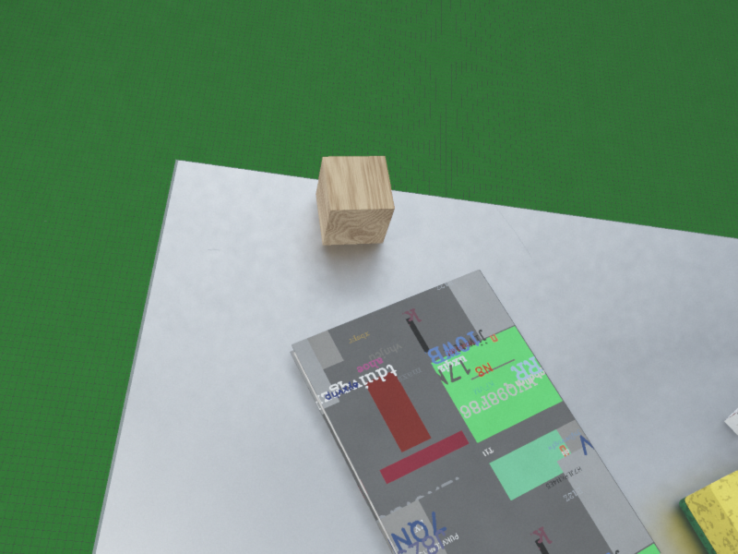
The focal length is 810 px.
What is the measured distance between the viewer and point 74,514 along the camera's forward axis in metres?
1.289

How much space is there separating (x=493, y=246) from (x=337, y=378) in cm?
14.9

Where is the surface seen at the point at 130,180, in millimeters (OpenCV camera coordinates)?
(-474, -192, 1615)

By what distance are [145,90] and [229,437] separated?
1435 millimetres

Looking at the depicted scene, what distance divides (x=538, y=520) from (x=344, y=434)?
11.4cm

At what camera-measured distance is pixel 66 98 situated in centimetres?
168.8

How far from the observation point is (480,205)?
1.812ft

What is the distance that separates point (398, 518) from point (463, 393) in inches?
3.25

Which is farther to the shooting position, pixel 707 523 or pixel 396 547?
pixel 707 523

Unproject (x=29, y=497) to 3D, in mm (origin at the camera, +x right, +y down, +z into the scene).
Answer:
(-540, 350, 1290)

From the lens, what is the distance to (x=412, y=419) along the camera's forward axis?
17.94 inches

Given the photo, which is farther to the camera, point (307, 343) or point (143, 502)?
point (307, 343)

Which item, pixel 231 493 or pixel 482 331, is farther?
pixel 482 331

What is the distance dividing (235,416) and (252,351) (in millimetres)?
41

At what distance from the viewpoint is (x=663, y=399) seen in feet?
1.646

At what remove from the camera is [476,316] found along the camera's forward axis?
0.496m

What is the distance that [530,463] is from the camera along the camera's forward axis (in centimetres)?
45.5

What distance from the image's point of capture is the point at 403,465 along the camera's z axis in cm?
44.2

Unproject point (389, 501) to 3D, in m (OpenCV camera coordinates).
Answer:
(0.011, 0.119, 0.431)

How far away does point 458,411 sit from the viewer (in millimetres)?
463

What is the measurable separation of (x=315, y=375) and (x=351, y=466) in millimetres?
55
